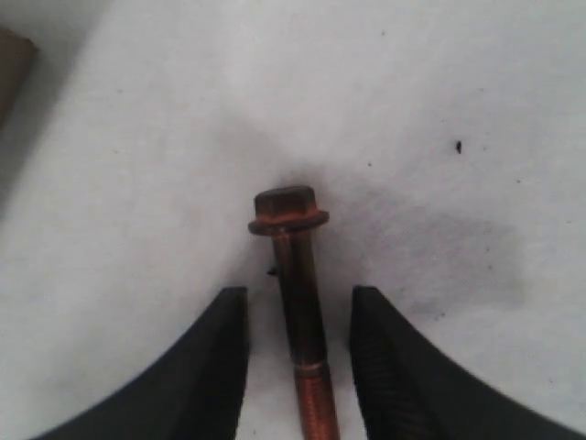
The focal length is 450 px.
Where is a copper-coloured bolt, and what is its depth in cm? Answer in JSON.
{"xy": [293, 276], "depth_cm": 11.0}
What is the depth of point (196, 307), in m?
0.121
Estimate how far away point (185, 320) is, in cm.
12.1
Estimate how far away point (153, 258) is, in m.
0.120
